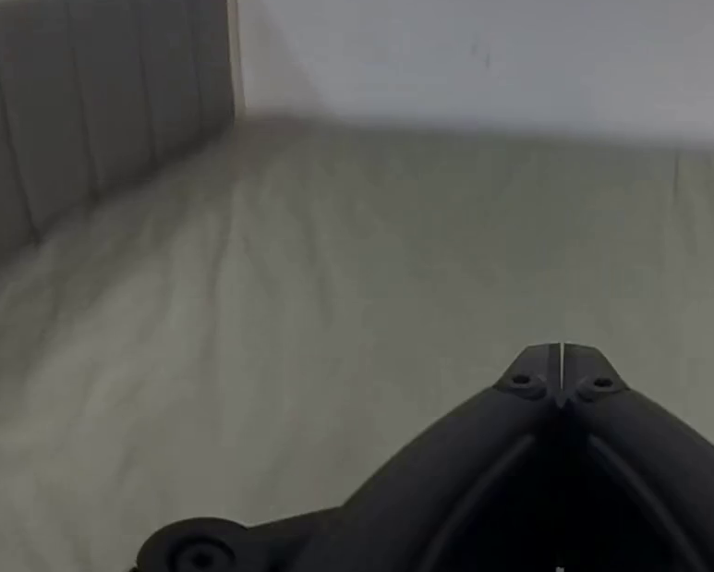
foreground pick, the spot at pixel (603, 141) vs the spot at pixel (327, 239): The spot at pixel (327, 239)
the spot at pixel (107, 88) range from camera: 33 inches
direct distance the spot at pixel (603, 141)–the spot at pixel (437, 335): 26 inches
the spot at pixel (588, 229) camera distance: 27 inches
the spot at pixel (524, 98) depth from viewpoint: 40 inches
deeper object, the spot at pixel (437, 335) vs the spot at pixel (222, 63): The spot at pixel (222, 63)
